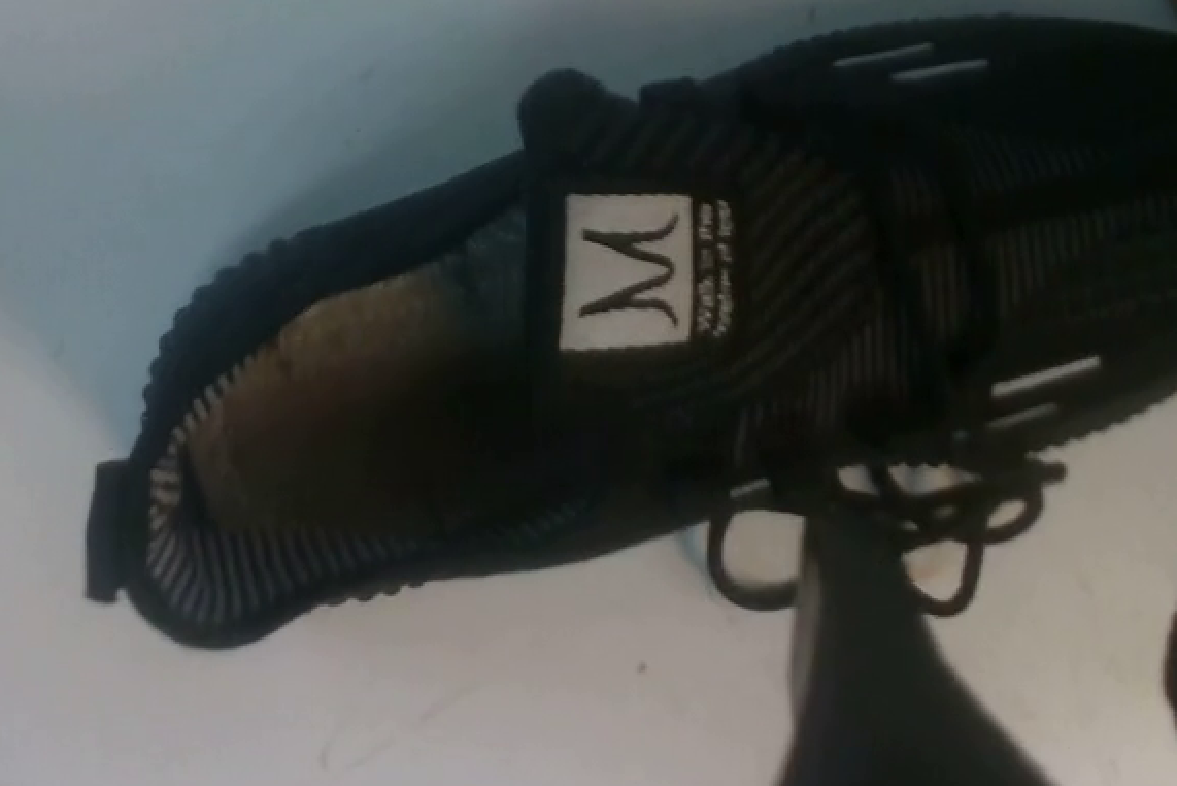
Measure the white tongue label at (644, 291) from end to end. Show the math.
True size: about 2.8 cm
Endpoints: (644, 194), (644, 347)
Size in pixels = 347 - 194 = 153 px
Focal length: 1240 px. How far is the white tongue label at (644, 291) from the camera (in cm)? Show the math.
Depth = focal length * true size / size in pixels = 1240 * 2.8 / 153 = 22.7 cm
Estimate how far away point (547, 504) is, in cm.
25.7
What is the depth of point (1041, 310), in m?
0.252
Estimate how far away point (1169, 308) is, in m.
0.258
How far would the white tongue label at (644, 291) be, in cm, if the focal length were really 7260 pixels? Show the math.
Depth = focal length * true size / size in pixels = 7260 * 2.8 / 153 = 132.9 cm
